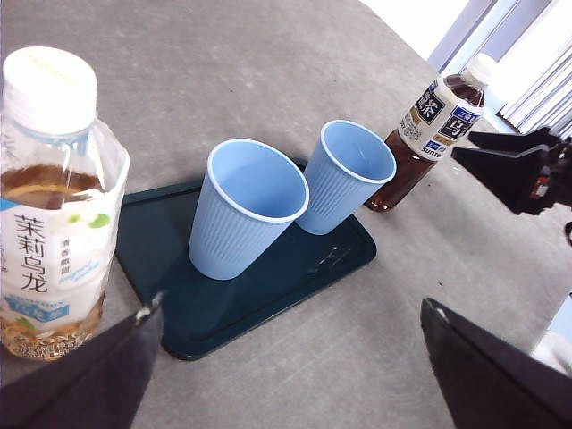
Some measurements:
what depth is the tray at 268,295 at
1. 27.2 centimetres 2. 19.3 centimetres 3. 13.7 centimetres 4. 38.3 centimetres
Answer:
4.
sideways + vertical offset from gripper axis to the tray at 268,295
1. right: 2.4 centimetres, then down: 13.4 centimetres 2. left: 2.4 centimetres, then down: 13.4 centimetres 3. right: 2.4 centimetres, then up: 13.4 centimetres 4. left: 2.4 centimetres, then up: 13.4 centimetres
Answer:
2.
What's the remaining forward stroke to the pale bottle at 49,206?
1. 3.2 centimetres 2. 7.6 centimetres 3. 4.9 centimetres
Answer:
3.
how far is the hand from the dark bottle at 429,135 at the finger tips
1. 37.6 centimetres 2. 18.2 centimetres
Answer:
1.
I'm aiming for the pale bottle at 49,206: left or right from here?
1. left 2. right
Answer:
1.
